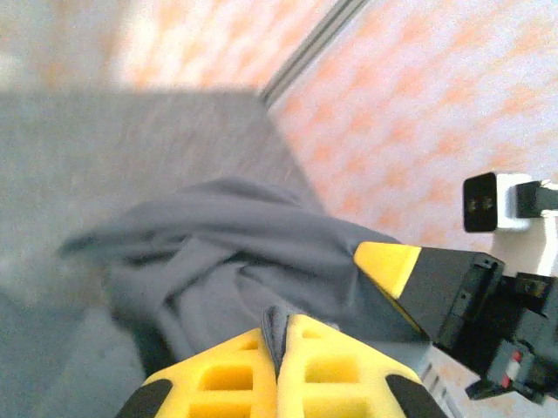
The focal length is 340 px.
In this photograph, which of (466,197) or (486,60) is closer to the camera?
(466,197)

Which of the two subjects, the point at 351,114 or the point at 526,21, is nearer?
the point at 526,21

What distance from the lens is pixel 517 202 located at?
22.2 centimetres

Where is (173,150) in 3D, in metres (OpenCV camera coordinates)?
(-0.176, -0.104, 0.599)

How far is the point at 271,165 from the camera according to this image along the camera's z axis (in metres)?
0.738

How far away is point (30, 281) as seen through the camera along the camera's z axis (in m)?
0.390

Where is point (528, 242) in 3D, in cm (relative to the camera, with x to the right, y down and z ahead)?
(16.5, 2.1, 22.0)

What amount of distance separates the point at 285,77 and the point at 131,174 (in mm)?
457

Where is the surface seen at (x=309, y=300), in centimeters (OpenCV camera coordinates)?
(2.4, 6.1, 23.2)

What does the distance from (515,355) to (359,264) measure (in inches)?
3.71

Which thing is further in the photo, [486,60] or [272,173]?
[272,173]

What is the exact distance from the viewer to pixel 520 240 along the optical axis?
226mm

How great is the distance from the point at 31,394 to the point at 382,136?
2.267 feet

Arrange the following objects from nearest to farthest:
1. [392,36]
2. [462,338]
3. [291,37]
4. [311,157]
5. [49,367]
[462,338]
[49,367]
[392,36]
[291,37]
[311,157]

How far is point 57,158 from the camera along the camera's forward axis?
1.540 ft

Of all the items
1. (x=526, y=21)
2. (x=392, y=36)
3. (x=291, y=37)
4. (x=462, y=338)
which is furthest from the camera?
(x=291, y=37)

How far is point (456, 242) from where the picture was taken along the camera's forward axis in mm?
668

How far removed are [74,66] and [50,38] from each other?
5.8 centimetres

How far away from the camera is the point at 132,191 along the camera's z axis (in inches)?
20.33

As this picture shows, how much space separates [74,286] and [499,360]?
0.433 meters

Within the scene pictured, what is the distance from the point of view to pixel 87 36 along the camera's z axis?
47.0 cm

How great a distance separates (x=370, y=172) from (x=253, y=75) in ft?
1.125

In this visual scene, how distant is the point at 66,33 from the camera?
0.452 meters
